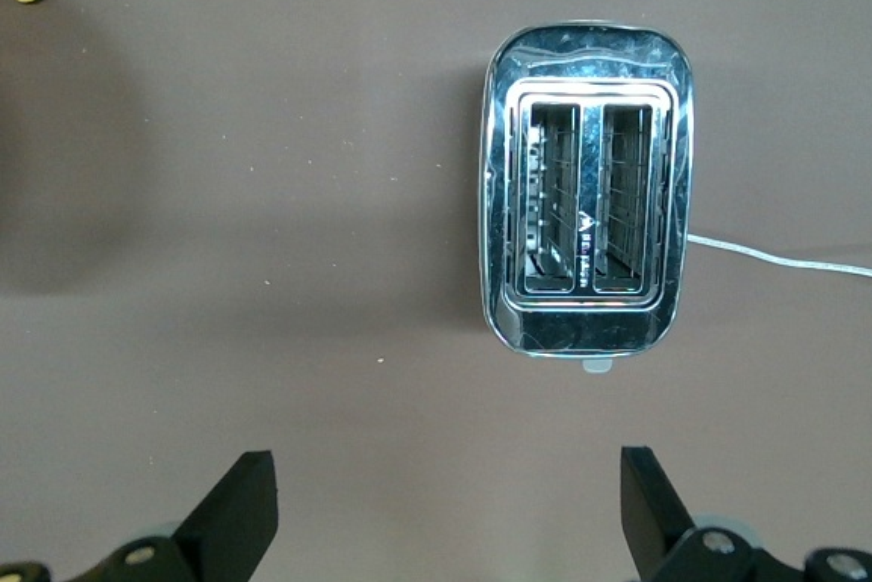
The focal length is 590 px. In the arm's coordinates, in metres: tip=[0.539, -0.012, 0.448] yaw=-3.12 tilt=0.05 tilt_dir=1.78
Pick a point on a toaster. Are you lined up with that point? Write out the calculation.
Toaster: at (587, 232)
Going straight down, the gripper lands at: (468, 232)
Error right in the image ≈ 0.090 m
Error up in the image ≈ 0.025 m
Image right, in the arm's axes = (cos(yaw), sin(yaw)) = (cos(-3.12), sin(-3.12)) = (-1.000, -0.022)
Image up, in the arm's axes = (-sin(yaw), cos(yaw)) = (0.022, -1.000)
Move = error right * image right + error up * image up = 0.090 * (-1.000, -0.022) + 0.025 * (0.022, -1.000) = (-0.089, -0.027) m
New position = tip + move = (0.539, -0.012) + (-0.089, -0.027) = (0.450, -0.039) m
Length of the move = sqrt((-0.089)^2 + (-0.027)^2) = 0.093 m
Lined up (within 0.02 m)? 0.093 >= 0.02, so no
